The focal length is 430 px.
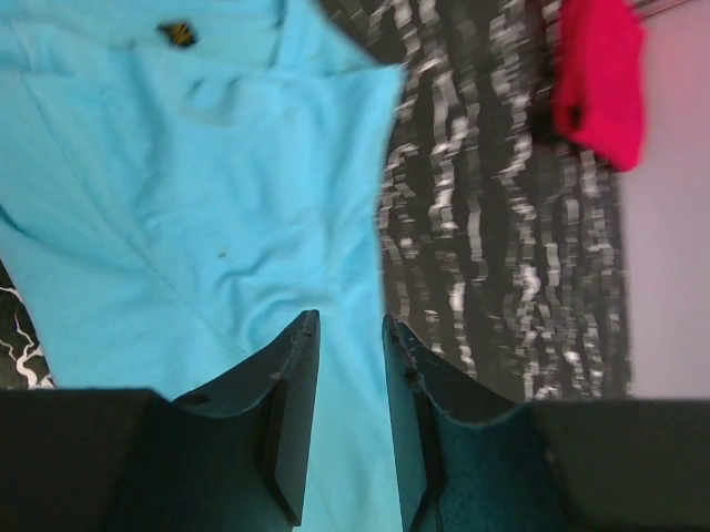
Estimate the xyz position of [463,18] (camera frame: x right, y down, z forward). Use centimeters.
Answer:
(10.3, -24.4, 41.4)

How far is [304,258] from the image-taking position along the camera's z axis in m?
0.312

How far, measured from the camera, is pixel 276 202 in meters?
0.299

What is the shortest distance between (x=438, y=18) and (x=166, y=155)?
0.937 ft

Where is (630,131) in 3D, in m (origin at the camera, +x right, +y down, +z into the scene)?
(0.373, -0.189, 0.583)

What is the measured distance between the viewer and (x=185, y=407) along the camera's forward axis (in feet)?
0.216

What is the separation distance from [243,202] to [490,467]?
0.265 meters

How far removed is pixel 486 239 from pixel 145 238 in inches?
12.52

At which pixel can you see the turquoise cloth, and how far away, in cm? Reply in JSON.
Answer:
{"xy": [211, 200], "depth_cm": 27.0}

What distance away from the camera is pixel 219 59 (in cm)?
26.5

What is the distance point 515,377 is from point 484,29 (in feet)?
1.207

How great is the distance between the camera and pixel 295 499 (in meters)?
0.093

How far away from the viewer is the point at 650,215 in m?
0.643

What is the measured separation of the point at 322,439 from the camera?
1.057 ft

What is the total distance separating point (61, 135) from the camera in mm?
221

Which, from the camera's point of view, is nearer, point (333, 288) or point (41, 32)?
point (41, 32)

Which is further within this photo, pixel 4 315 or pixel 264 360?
pixel 4 315

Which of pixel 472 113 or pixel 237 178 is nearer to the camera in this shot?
pixel 237 178
